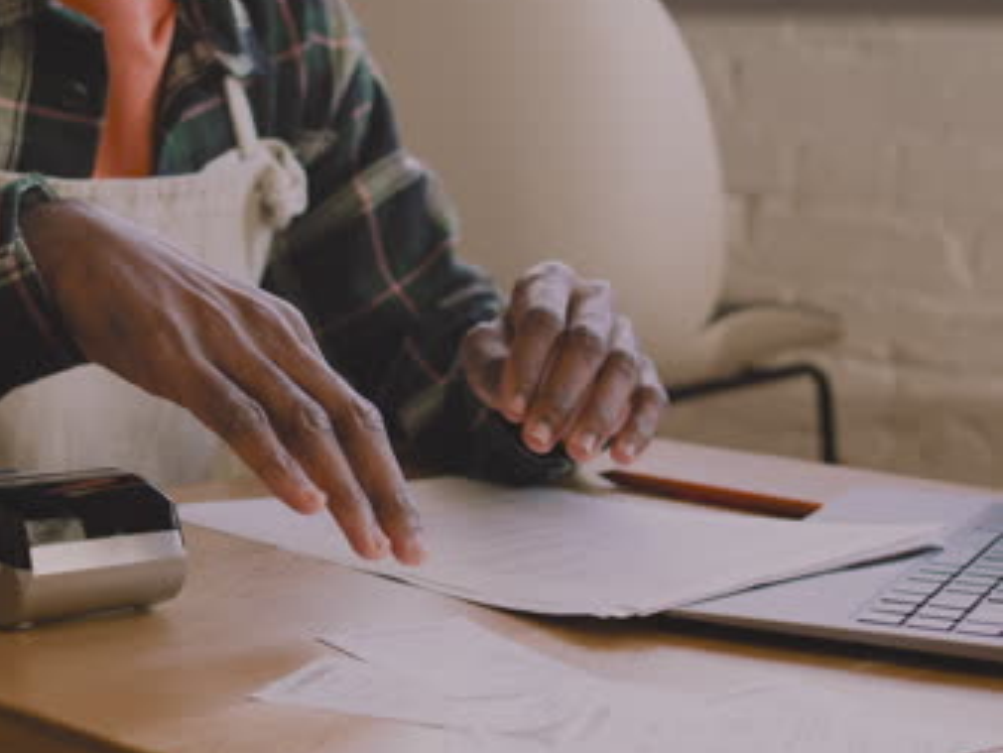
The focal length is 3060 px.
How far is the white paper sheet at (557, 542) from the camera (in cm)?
112.9
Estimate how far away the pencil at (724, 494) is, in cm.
124.6
